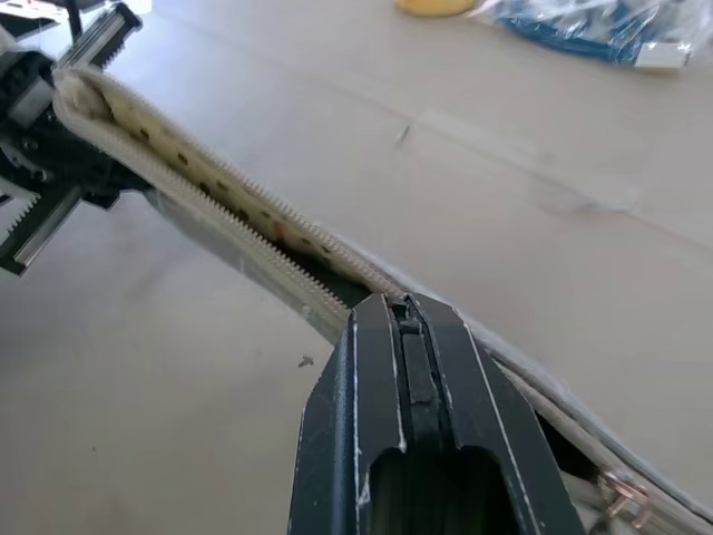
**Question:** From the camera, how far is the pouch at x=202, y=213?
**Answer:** About 114 mm

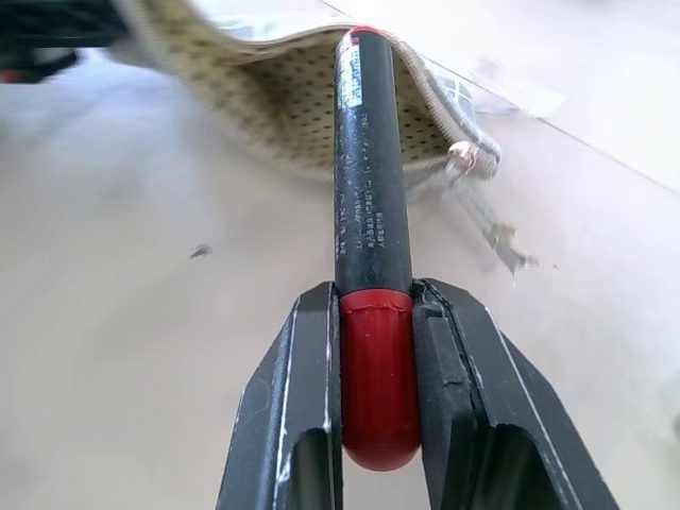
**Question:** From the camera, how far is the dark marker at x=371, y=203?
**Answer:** About 94 mm

